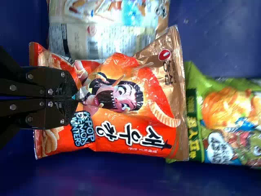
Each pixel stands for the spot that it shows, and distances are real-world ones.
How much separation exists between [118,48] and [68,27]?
6.6 centimetres

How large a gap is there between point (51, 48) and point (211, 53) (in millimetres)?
222

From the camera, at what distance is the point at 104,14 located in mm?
185

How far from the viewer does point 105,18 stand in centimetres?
18.7

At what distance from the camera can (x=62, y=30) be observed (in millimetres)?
198

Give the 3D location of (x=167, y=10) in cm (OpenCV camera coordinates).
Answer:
(4.4, -10.7, 19.7)

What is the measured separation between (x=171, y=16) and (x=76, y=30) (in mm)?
134

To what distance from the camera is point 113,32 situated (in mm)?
192

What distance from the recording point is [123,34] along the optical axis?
193 mm

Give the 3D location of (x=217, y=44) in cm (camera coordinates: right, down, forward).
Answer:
(12.2, -7.5, 22.8)

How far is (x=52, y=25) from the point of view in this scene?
0.20 metres

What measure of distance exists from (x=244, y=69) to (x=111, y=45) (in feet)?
0.62

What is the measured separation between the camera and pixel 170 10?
0.747 feet

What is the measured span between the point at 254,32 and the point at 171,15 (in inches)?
4.58

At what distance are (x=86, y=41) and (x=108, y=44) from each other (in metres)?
0.03

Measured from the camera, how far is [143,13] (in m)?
0.19

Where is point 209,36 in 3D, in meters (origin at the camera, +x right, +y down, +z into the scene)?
(0.111, -0.086, 0.228)

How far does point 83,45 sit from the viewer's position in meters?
0.20
